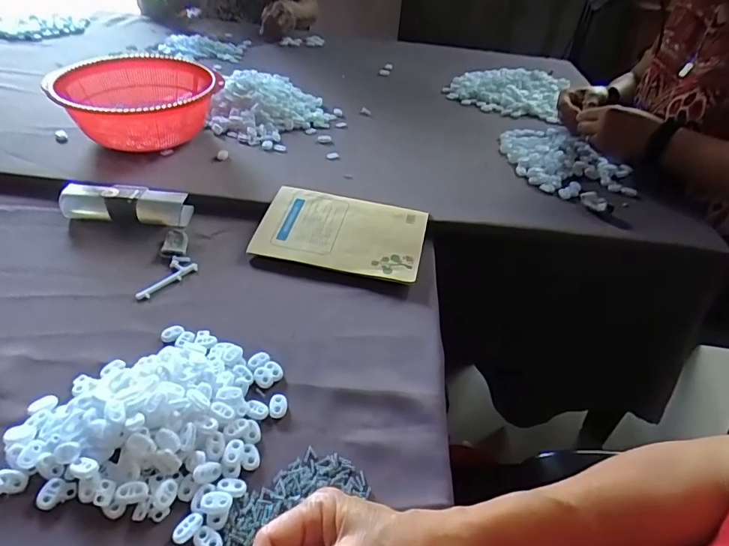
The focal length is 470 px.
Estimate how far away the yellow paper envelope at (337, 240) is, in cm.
60.2
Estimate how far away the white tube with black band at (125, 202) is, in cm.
61.5
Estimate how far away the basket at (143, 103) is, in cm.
73.4
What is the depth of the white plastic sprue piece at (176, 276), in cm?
54.1
